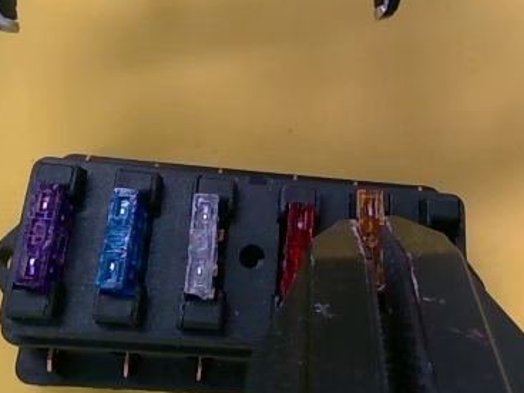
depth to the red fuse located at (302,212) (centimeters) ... 12.3
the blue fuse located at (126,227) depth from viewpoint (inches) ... 4.5
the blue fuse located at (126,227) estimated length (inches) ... 0.9
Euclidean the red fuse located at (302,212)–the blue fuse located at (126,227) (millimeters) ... 37
